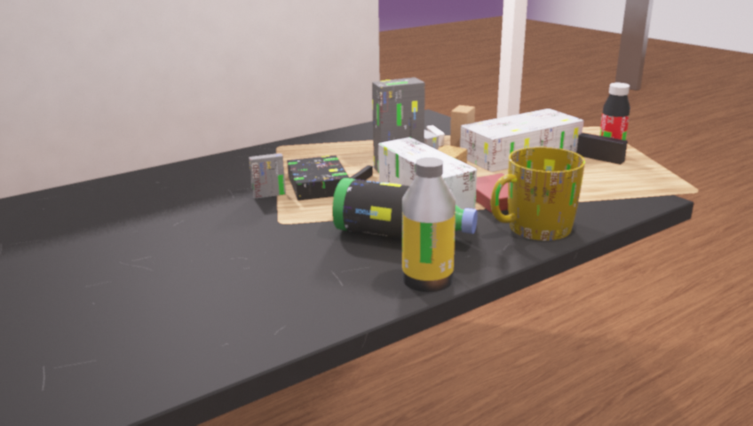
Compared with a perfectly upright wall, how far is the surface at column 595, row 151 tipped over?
0 deg
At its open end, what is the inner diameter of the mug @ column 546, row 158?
9 cm
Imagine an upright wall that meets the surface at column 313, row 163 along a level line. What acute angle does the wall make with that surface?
90 deg
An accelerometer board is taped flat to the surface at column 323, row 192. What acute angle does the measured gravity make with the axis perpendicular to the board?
90 deg
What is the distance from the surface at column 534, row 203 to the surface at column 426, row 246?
19 cm
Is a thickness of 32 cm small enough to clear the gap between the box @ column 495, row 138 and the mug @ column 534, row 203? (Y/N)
N
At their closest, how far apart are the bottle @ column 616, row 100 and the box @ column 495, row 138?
3 cm
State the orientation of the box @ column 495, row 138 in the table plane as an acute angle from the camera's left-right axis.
29 deg
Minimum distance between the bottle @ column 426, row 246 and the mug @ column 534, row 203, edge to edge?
10 cm
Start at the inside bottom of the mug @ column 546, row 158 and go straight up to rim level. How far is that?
9 cm
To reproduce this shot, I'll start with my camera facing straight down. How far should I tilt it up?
66 deg
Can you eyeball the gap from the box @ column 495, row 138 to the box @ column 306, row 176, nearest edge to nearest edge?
22 cm
